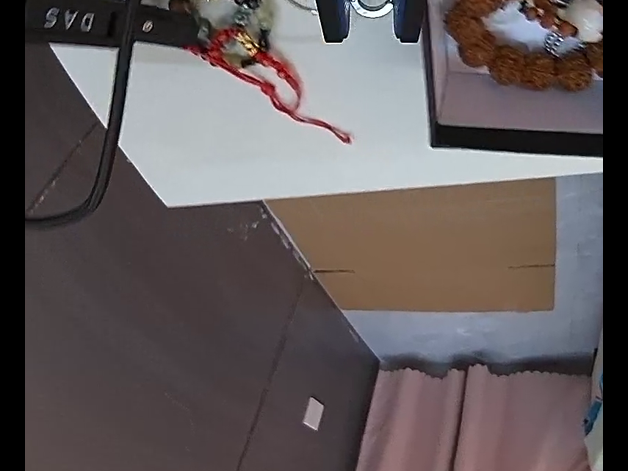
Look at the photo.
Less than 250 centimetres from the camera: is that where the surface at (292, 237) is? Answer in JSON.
{"estimate": true}
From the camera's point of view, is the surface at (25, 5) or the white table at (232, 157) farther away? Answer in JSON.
{"estimate": "white table at (232, 157)"}
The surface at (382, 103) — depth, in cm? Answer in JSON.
{"estimate_cm": 25.0}
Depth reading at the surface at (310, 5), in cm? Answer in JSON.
{"estimate_cm": 21.2}
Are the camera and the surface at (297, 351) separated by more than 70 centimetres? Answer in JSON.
{"estimate": true}
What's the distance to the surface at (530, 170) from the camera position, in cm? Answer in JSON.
{"estimate_cm": 25.7}
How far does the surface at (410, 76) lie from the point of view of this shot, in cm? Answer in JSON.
{"estimate_cm": 23.0}
